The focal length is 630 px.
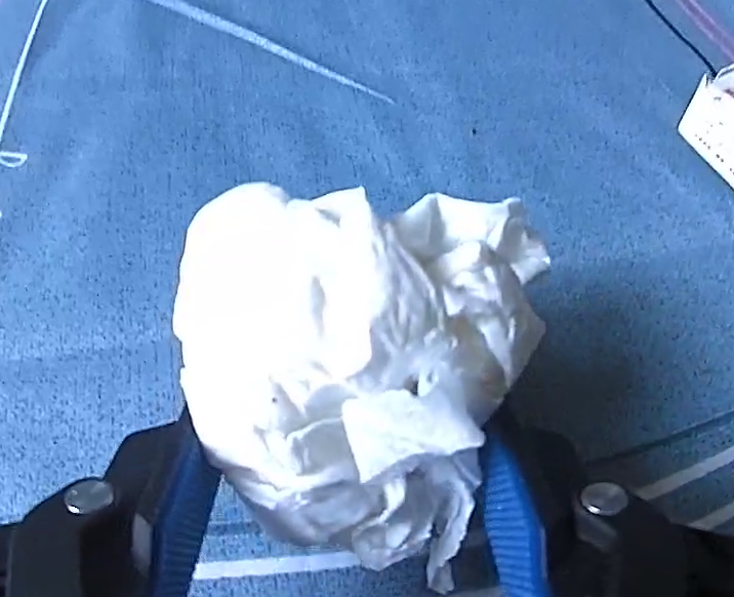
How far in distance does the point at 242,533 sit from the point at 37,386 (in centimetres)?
6.4

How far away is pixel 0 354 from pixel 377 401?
0.370 feet

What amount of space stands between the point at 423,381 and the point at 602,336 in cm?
8.5

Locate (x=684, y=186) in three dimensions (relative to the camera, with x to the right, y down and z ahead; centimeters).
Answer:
(10.8, -3.5, 19.2)

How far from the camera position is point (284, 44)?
226 mm

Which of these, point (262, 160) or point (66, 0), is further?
point (66, 0)

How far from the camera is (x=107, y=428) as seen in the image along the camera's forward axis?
0.455 ft

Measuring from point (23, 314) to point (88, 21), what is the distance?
5.86 inches

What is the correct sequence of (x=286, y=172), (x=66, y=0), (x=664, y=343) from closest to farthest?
1. (x=664, y=343)
2. (x=286, y=172)
3. (x=66, y=0)

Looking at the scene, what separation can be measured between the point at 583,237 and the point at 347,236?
11.1cm

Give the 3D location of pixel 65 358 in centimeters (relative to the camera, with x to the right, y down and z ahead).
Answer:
(-7.7, 1.7, 14.8)

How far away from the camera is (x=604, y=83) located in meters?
0.221

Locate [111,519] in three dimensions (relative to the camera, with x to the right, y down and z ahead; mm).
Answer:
(-33, 30, 75)

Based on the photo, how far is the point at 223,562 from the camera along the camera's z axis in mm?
124

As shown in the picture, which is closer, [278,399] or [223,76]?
[278,399]

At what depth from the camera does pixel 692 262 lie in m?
0.174

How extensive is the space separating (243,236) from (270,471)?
35 millimetres

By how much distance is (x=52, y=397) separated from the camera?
14.2 centimetres

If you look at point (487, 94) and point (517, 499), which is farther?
point (487, 94)

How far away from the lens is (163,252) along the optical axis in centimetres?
16.9

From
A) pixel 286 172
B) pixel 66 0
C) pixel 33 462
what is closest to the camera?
pixel 33 462

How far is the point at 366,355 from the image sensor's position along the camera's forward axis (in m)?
0.089

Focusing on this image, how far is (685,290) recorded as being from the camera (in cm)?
16.8
